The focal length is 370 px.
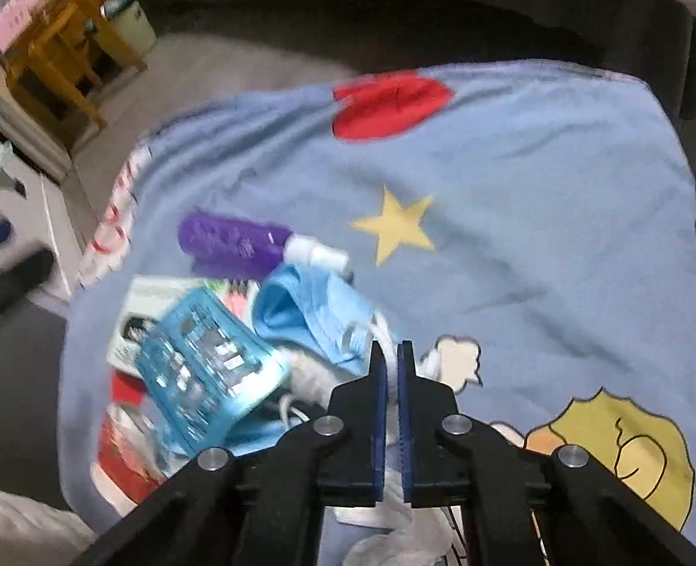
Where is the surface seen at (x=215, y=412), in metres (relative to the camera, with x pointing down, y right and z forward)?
(0.061, -0.063, 0.158)

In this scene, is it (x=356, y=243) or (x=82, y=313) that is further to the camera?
(x=82, y=313)

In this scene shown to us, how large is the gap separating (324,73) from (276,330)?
65.2cm

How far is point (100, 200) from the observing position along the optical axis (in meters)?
0.771

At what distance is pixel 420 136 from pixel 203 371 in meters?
0.201

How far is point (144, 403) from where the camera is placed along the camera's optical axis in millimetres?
230

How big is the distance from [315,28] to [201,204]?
72.1 centimetres

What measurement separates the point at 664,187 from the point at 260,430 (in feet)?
0.908

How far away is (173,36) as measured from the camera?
3.481 feet

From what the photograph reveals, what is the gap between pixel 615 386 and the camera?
147mm

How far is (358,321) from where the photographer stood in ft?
0.537

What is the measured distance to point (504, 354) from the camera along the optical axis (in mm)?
176

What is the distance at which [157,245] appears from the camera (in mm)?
280

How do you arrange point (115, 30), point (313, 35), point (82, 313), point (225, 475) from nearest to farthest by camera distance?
point (225, 475) → point (82, 313) → point (313, 35) → point (115, 30)

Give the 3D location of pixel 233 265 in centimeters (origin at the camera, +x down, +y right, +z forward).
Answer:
(-1.0, -7.3, 22.4)

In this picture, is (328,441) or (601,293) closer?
(328,441)

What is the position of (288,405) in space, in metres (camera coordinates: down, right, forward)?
(0.058, -0.029, 0.166)

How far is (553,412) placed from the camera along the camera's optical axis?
156mm

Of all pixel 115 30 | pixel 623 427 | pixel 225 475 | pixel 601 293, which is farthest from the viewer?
pixel 115 30

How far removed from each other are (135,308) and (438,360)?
0.691 ft

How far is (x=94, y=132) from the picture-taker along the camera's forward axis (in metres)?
0.957

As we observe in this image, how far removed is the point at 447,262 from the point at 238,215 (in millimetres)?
156

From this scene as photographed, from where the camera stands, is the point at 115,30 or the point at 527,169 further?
the point at 115,30
